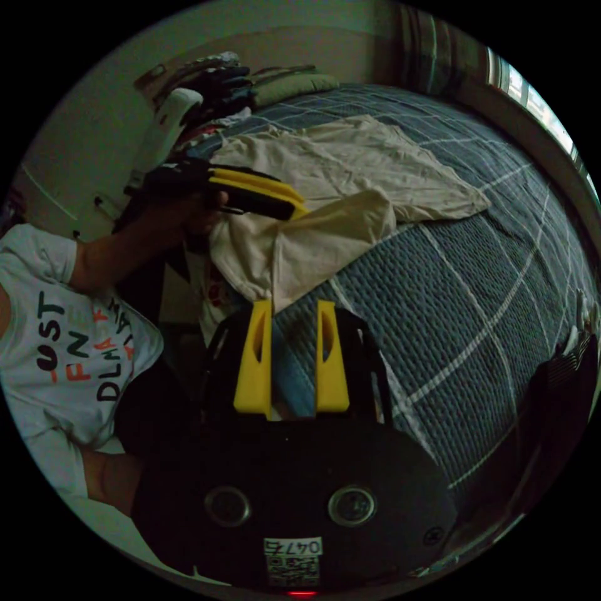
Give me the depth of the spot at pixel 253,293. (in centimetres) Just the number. 22.4
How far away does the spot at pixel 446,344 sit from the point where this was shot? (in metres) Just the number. 0.183
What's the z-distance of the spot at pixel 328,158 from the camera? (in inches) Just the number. 11.5
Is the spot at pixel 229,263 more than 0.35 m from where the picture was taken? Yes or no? No
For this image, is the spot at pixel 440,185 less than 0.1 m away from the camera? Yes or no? No
